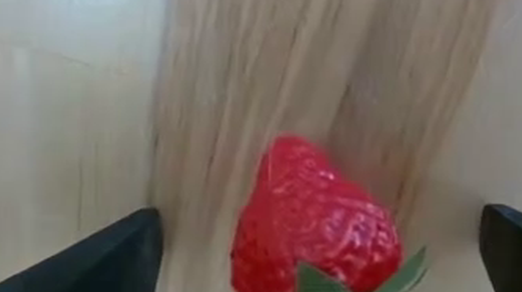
Measured from the camera, the strawberry at (313, 239) is 84 mm away.
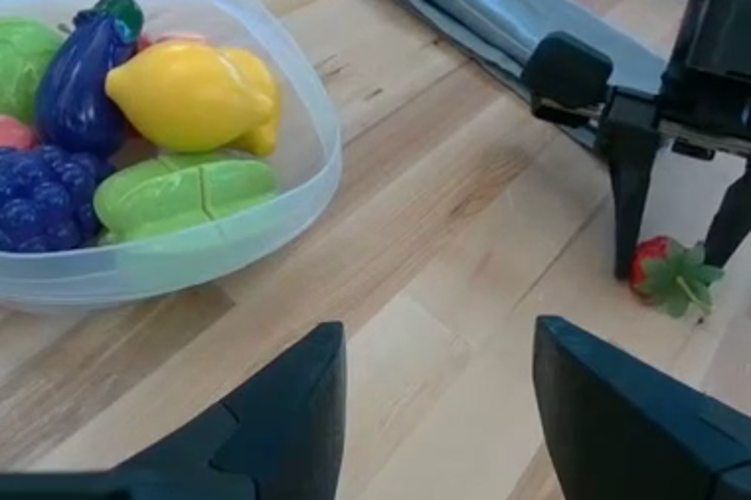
Measured from the camera, the yellow lemon at (198, 91) is 248 mm away.
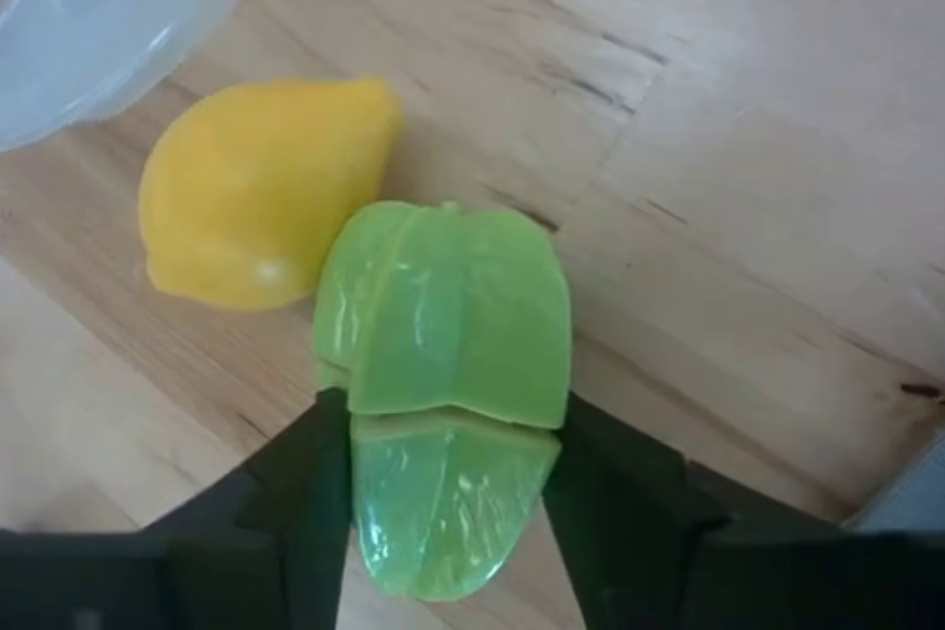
Measured from the camera, the yellow lemon is 102 mm away.
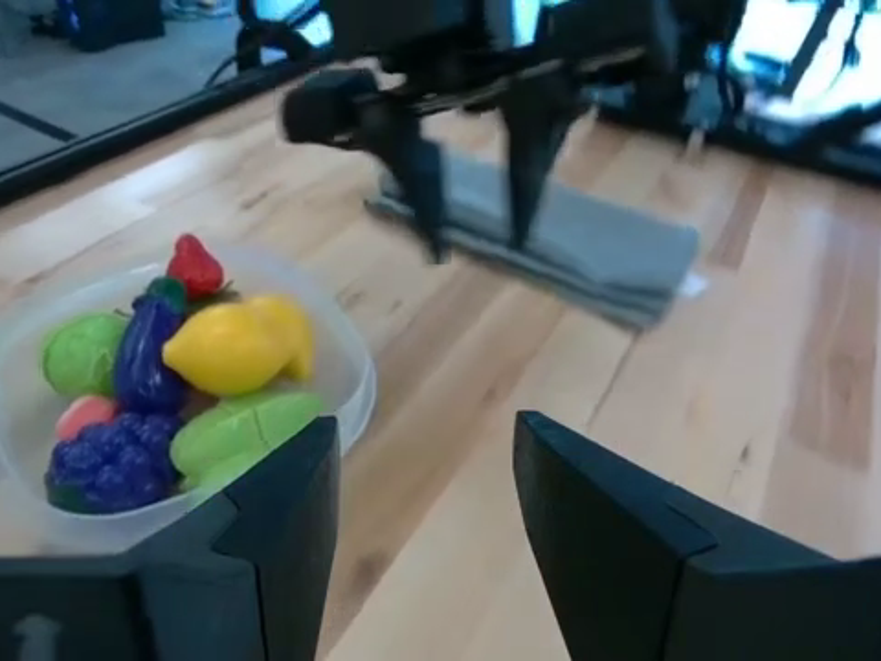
Measured from the camera, the yellow lemon at (239, 344) is 270 mm away.
